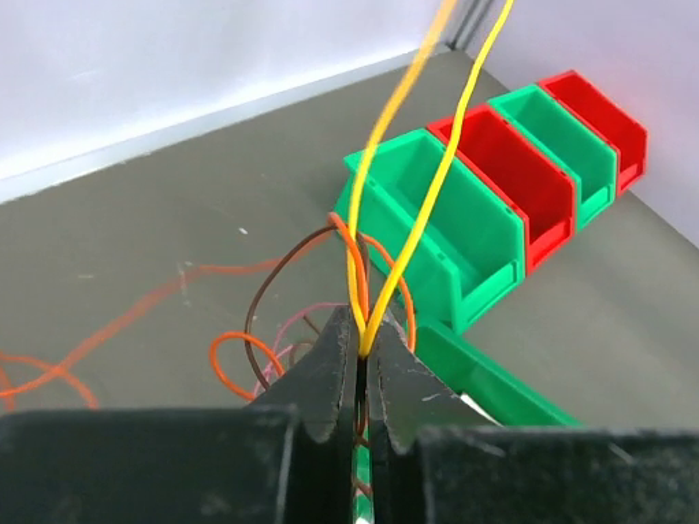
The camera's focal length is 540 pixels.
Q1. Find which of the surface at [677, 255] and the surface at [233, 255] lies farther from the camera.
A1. surface at [677, 255]

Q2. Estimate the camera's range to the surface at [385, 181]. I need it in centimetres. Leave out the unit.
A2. 56

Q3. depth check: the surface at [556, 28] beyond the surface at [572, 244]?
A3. Yes.

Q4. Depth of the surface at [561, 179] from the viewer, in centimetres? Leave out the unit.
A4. 58

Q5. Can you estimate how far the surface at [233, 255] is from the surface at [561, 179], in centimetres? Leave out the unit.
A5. 36

